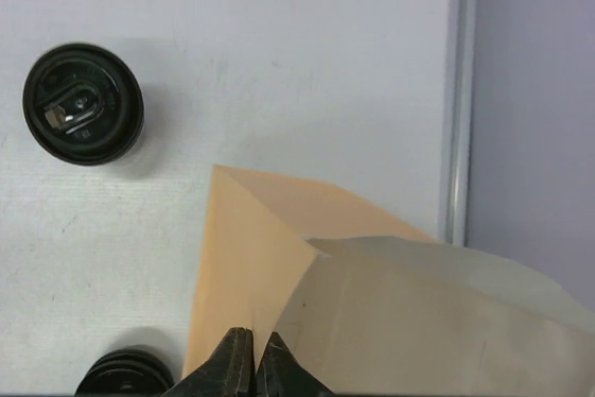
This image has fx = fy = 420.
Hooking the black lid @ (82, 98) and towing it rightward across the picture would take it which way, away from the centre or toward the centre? toward the centre
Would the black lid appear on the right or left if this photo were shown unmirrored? left
